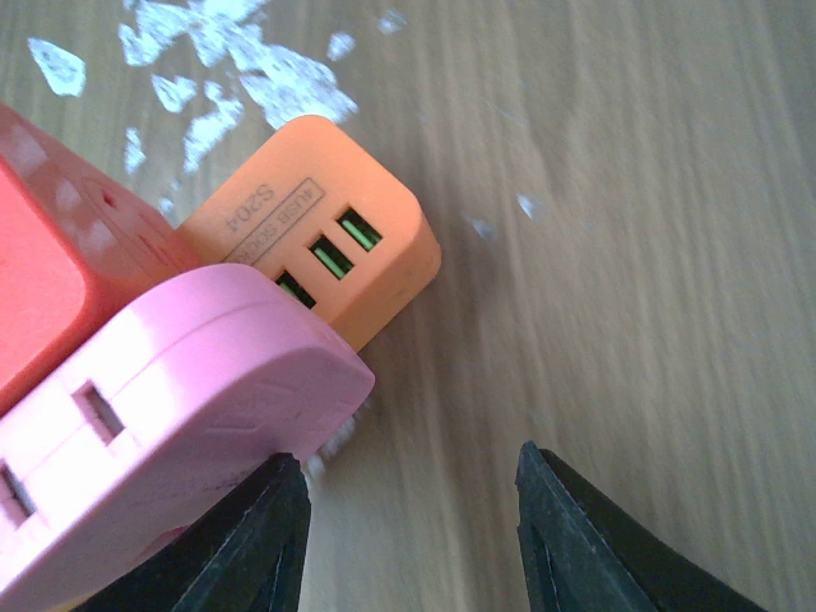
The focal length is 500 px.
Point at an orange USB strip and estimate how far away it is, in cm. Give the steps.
Pixel: (313, 213)
Endpoints: (244, 163), (395, 314)
Size in the image = √((395 - 244)² + (314 - 163)²) = 214 px
Physical size ≈ 5.4 cm
Depth = focal length × physical size / size in the image = 500 × 5.4 / 214 = 12.6 cm
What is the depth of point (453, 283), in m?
0.143
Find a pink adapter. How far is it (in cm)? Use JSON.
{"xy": [213, 376], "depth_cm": 6.4}
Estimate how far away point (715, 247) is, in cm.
13.3
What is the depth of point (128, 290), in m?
0.072
